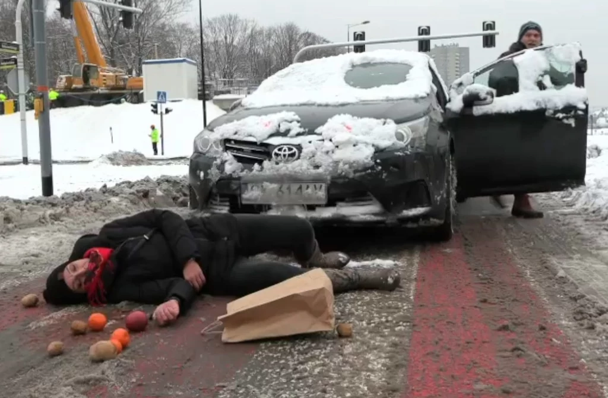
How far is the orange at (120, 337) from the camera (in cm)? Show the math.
Endpoints: (113, 330), (129, 342)
Actual size ≈ 9.2 cm
Size in pixels = sqrt((129 - 113)^2 + (342 - 330)^2) = 20 px
Focal length ≈ 640 px
Distance = focal length * actual size / size in pixels = 640 * 9.2 / 20 = 294.4 cm
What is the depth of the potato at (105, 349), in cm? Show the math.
Endpoints: (88, 351), (117, 351)
Actual size ≈ 12.7 cm
Size in pixels = 117 - 88 = 29 px
Distance = focal length * actual size / size in pixels = 640 * 12.7 / 29 = 280.3 cm
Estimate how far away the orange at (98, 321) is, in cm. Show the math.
Endpoints: (87, 321), (107, 321)
Actual size ≈ 9.8 cm
Size in pixels = 107 - 87 = 20 px
Distance = focal length * actual size / size in pixels = 640 * 9.8 / 20 = 313.6 cm
